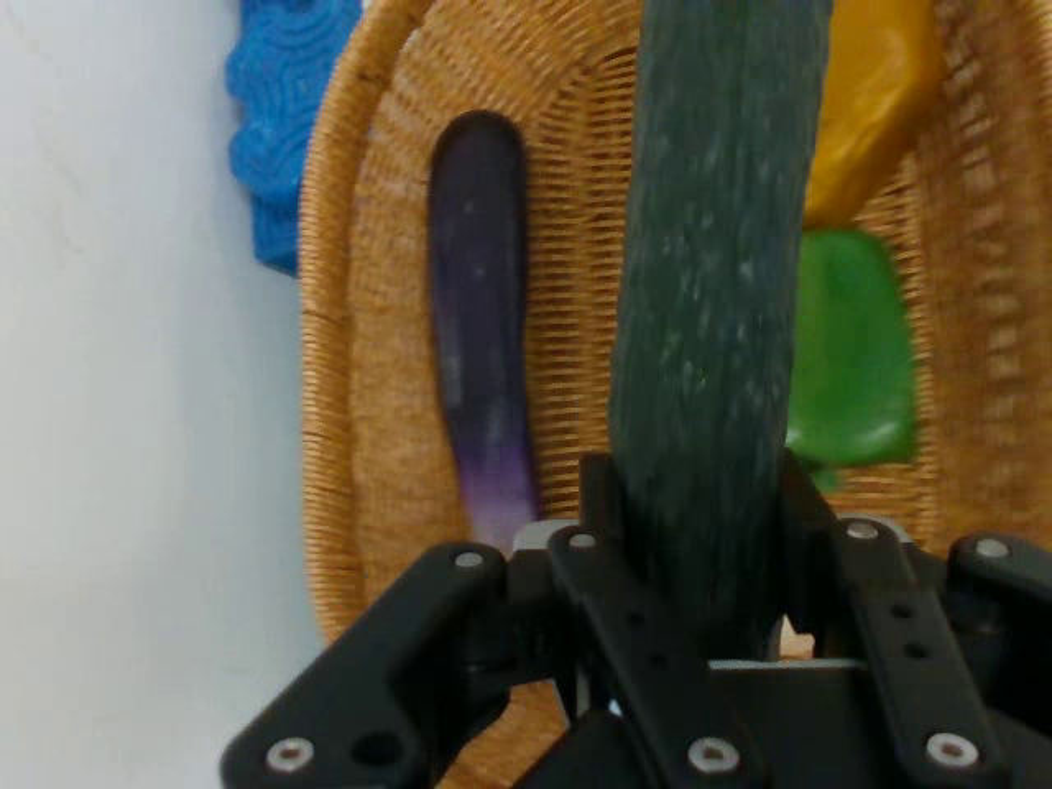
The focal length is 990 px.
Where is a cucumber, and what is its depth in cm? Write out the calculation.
Pixel: (732, 73)
Endpoints: (618, 315), (792, 330)
Size in pixels = √((792 - 618)² + (330 - 315)²) = 175 px
Physical size ≈ 2.9 cm
Distance from the camera = focal length · physical size / size in pixels = 990 · 2.9 / 175 = 16.4 cm
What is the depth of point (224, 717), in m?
0.521
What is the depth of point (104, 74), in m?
0.528
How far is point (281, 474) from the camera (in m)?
0.570
